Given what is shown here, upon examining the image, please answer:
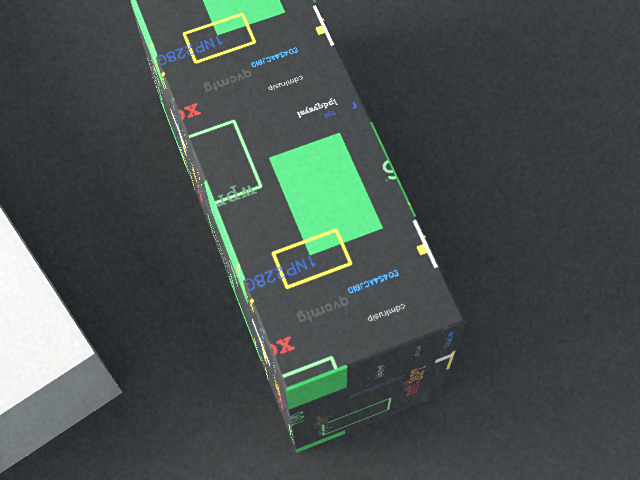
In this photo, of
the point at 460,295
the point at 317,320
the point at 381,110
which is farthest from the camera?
the point at 381,110

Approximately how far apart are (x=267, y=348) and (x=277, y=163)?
6.2 centimetres

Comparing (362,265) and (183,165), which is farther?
(183,165)

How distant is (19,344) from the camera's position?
439 millimetres

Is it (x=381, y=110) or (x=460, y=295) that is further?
(x=381, y=110)

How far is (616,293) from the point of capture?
0.447m

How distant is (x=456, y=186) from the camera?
46.6 centimetres

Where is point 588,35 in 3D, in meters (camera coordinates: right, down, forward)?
(0.122, -0.093, 0.494)

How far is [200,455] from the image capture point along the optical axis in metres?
0.424

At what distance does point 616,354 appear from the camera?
0.437 metres

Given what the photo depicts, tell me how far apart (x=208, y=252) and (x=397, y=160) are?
0.091 m

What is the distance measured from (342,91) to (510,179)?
0.396 feet

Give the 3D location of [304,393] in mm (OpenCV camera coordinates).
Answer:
(-5, 49, 347)

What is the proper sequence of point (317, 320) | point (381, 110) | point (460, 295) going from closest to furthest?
1. point (317, 320)
2. point (460, 295)
3. point (381, 110)

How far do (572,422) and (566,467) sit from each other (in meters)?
0.018

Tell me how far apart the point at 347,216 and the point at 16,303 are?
0.163 metres

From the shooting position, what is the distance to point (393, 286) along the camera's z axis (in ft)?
1.140

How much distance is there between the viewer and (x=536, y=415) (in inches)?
16.84

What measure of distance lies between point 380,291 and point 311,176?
4.6 cm

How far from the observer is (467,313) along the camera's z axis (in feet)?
1.457

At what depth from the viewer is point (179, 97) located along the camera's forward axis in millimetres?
375

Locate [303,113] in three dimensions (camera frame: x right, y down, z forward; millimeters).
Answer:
(-6, -43, 372)
